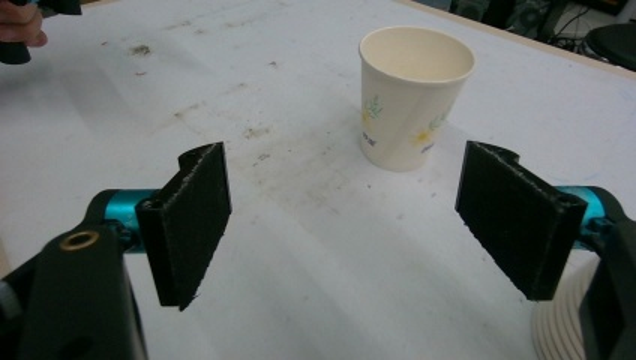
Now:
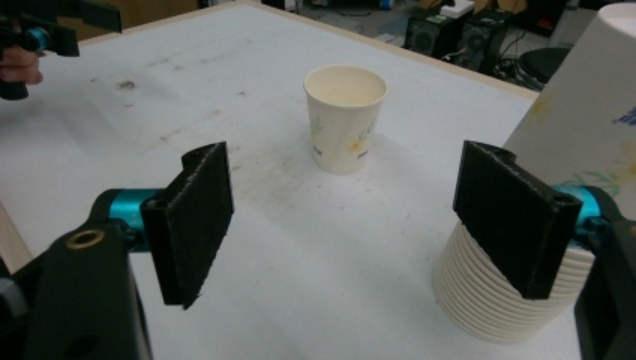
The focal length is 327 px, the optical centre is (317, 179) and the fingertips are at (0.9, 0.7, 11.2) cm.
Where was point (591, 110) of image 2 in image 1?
out of view
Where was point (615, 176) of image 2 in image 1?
out of view
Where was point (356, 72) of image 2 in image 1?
[431, 37]
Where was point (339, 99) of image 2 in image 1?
[409, 72]
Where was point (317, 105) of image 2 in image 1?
[377, 79]
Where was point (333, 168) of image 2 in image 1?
[388, 163]
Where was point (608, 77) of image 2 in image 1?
out of view
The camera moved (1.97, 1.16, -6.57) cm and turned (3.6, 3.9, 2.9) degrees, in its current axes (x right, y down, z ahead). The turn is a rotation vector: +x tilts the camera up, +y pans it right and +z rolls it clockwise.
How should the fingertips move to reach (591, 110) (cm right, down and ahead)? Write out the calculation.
Same point in image 1: out of view, so can't triangulate
Estimated depth ≈ 11.2 cm
Right of the camera = (x - centre x) · depth / focal length = (591 - 317) · 11.2 / 327 = 9.4 cm
Down from the camera = (y - centre y) · depth / focal length = (110 - 179) · 11.2 / 327 = -2.4 cm
Offset = (right, down, depth) - fingertips = (9.4, -2.4, 11.2) - (0.9, 0.7, 11.2) = (8.5, -3.1, 0.0) cm
Between the fingers? no
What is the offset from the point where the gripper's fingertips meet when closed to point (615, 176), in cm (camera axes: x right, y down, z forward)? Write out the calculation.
Same point in image 1: out of view, so can't triangulate
Estimated depth ≈ 11.4 cm
Right of the camera = (x - centre x) · depth / focal length = (615 - 317) · 11.4 / 327 = 10.4 cm
Down from the camera = (y - centre y) · depth / focal length = (176 - 179) · 11.4 / 327 = -0.1 cm
Offset = (right, down, depth) - fingertips = (10.4, -0.1, 11.4) - (0.9, 0.7, 11.2) = (9.5, -0.8, 0.2) cm
Between the fingers? no
